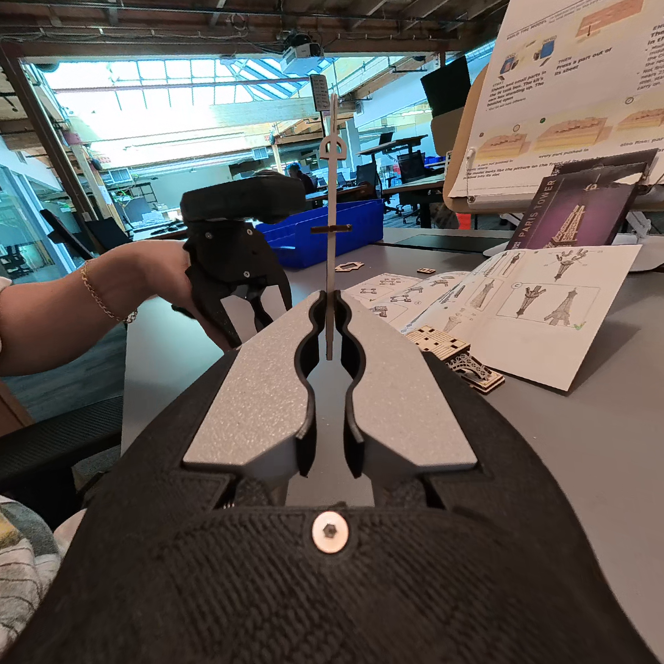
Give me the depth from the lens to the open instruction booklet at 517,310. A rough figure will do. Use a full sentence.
The camera depth at the open instruction booklet at 517,310 is 29 cm.

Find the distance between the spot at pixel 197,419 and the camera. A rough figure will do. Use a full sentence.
The z-distance from the camera to the spot at pixel 197,419 is 7 cm.

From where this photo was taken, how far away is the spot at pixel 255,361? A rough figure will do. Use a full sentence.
The camera depth at the spot at pixel 255,361 is 9 cm.

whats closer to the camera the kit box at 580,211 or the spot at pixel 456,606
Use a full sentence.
Weighing the kit box at 580,211 against the spot at pixel 456,606 for camera distance, the nearer is the spot at pixel 456,606.

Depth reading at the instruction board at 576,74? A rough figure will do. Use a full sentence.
Along the camera's viewing axis, the instruction board at 576,74 is 37 cm out.

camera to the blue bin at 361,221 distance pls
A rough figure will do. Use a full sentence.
The camera depth at the blue bin at 361,221 is 75 cm.

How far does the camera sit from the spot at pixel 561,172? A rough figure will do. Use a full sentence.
Seen from the camera, the spot at pixel 561,172 lies at a depth of 37 cm.

